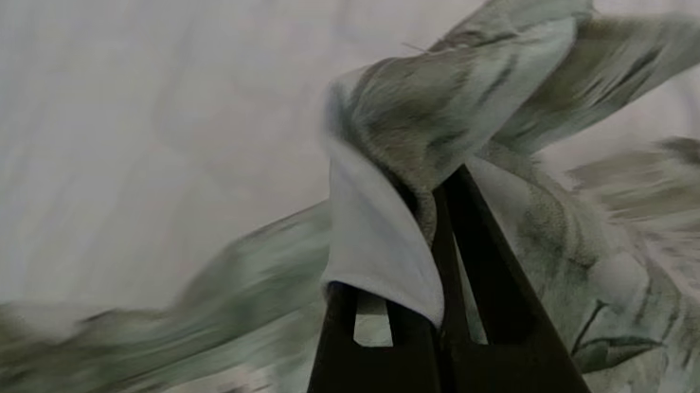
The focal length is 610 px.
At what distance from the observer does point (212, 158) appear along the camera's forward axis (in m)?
0.455

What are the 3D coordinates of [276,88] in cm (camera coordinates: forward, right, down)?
(43.4, -5.3, -7.8)

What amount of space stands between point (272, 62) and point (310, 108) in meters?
0.047

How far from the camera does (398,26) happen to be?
39.5cm

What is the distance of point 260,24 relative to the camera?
44.2cm

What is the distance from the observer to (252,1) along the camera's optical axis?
0.446 metres

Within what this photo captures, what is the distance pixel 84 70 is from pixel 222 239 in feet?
0.702

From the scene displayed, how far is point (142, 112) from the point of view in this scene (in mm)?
493

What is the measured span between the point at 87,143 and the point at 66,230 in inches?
3.09

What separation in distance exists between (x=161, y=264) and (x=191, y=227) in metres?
0.044

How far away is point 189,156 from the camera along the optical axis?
46.6cm

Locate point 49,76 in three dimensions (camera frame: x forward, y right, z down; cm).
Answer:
(54.8, -27.2, -10.9)

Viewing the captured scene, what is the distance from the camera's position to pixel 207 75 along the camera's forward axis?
0.462 metres

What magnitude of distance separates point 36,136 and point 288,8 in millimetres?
282

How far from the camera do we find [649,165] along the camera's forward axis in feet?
1.041

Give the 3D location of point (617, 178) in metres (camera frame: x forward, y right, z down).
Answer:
(0.324, 0.144, -0.010)

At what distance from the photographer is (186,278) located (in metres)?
0.467
